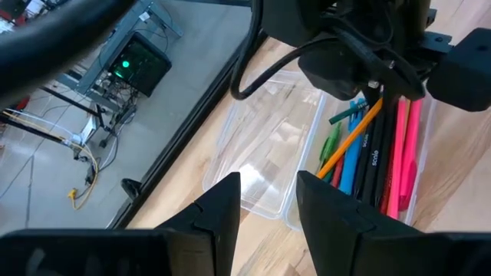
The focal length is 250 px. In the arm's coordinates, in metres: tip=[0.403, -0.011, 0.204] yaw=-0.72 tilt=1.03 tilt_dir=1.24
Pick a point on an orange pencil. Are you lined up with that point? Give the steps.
Orange pencil: pixel (352, 138)
Where the gripper would land if lowered straight down: (364, 249)
Error right in the picture ≈ 0.020 m (as if seen from straight overhead; perspective puts the point's pixel left of the landing spot)
Error up in the picture ≈ 0.116 m
Picture right, in the arm's axes = (cos(yaw), sin(yaw)) = (cos(-0.72), sin(-0.72)) = (0.752, -0.659)
Picture up, in the arm's axes = (-sin(yaw), cos(yaw)) = (0.659, 0.752)
Move = error right × picture right + error up × picture up = 0.020 × (0.752, -0.659) + 0.116 × (0.659, 0.752) = (0.091, 0.074) m
New position = tip + move = (0.403, -0.011) + (0.091, 0.074) = (0.494, 0.063) m
Length of the move = √(0.091² + 0.074²) = 0.117 m
Lined up (within 0.02 m)? 0.117 ≥ 0.02, so no
